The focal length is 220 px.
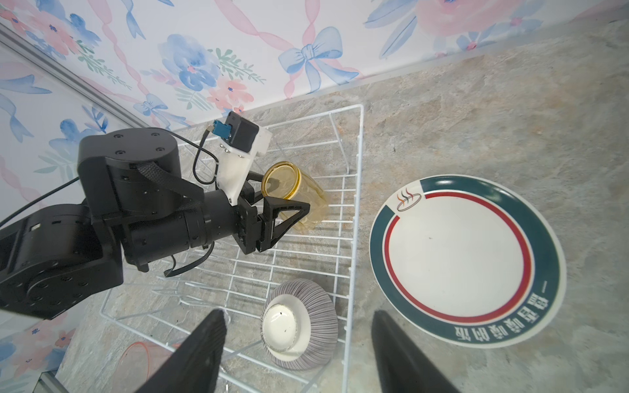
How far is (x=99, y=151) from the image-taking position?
167 mm

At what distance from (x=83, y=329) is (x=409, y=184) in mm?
851

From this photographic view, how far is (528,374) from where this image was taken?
0.221 metres

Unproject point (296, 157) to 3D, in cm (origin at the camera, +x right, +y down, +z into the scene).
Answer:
(-0.3, -7.8, 47.3)

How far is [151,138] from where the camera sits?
19.5 centimetres

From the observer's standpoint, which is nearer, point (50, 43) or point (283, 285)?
point (283, 285)

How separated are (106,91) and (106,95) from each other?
0.017 meters

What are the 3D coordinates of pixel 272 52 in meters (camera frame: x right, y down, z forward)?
(-0.054, -0.294, 0.483)

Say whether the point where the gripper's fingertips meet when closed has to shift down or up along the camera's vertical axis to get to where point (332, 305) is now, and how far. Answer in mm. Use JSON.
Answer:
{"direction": "down", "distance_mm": 89}

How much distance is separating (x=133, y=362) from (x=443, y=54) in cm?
73.6

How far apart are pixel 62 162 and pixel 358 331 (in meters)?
0.885

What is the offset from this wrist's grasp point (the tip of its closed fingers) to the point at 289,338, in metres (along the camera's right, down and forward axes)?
(-0.009, 0.107, 0.168)

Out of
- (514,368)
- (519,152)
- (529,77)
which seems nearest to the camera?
(514,368)

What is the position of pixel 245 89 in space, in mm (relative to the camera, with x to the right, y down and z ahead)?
(-139, -266, 586)

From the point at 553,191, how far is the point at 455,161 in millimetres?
105

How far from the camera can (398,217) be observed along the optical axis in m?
0.301

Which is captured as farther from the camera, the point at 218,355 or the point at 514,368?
the point at 514,368

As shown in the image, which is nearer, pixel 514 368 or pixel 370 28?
pixel 514 368

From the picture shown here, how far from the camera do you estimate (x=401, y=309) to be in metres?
0.254

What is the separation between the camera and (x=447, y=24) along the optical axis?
37.8 cm

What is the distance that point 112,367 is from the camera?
0.485 m

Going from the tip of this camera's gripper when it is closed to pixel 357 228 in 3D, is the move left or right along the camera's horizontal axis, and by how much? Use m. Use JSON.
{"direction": "right", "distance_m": 0.065}

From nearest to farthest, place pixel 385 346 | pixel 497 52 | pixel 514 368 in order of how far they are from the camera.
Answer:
pixel 385 346 < pixel 514 368 < pixel 497 52

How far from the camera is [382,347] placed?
8.3cm

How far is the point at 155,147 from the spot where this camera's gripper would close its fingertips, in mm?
175

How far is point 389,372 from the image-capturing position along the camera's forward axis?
0.259 feet

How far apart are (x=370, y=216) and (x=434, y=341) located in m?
0.167
